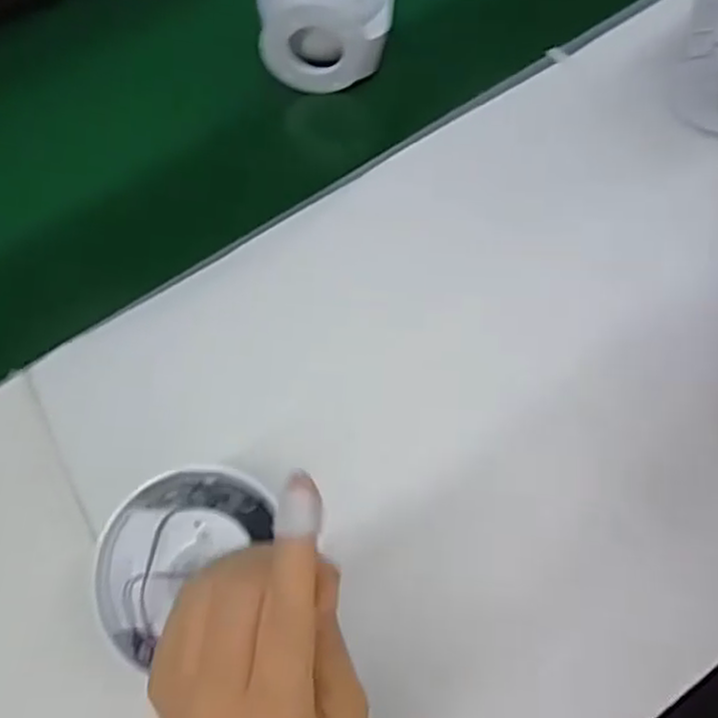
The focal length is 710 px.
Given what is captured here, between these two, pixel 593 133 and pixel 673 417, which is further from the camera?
pixel 593 133

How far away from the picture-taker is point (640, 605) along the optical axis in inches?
17.21

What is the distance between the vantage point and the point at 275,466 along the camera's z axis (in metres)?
0.465

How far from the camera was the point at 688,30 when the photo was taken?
1.772ft

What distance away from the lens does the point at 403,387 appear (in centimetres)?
49.6

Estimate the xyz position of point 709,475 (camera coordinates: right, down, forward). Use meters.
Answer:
(0.210, 0.068, 0.438)

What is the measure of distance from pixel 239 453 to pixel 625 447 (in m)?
0.244

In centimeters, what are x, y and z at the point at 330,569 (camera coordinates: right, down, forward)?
(-1.0, 7.3, 26.6)

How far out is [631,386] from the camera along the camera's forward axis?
46.7cm

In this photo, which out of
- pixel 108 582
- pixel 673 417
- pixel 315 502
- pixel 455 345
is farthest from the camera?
pixel 455 345

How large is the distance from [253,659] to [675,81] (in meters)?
0.509

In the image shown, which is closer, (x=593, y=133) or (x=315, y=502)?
(x=315, y=502)

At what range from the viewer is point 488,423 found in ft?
1.594

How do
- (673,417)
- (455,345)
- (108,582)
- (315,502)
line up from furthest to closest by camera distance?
(455,345)
(673,417)
(108,582)
(315,502)

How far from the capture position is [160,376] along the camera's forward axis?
47.9 cm

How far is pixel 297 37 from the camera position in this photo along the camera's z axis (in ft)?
1.791

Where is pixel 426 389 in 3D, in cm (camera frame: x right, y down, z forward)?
(4.6, 1.9, 49.5)

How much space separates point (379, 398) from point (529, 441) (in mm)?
103

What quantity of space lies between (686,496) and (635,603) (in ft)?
0.228

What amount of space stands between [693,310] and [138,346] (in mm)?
365

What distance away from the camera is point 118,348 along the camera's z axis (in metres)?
0.482

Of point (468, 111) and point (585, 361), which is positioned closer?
point (585, 361)

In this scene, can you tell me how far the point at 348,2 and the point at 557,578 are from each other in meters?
0.436
